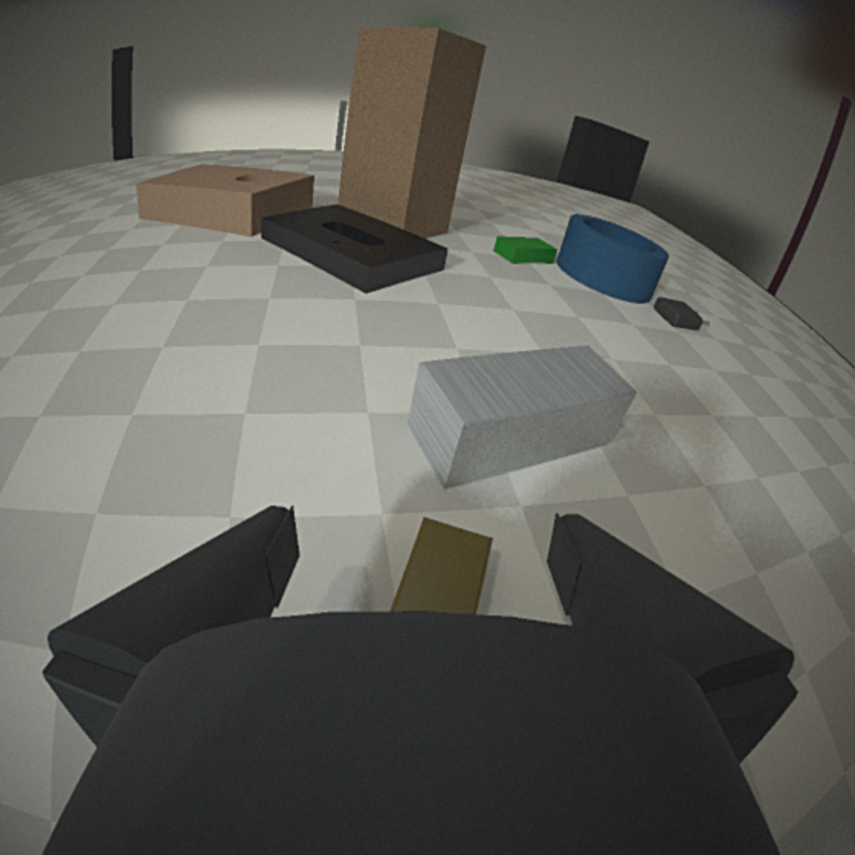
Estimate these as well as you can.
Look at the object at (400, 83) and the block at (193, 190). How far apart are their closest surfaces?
3.6 cm
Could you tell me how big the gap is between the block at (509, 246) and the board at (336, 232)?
7.7 cm
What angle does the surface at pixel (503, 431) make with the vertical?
0°
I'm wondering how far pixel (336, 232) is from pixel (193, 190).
15.5 cm
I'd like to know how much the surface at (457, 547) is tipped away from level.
0°
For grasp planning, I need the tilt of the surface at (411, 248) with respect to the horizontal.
1°
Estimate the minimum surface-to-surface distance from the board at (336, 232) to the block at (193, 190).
1.0 cm
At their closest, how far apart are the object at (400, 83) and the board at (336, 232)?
0.7 cm
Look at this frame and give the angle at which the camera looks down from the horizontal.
42°
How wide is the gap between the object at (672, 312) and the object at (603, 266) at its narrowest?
0.9 cm
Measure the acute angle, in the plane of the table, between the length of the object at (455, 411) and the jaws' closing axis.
25°
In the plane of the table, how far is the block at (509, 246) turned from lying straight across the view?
29°
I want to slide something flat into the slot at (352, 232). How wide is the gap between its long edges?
2.1 cm
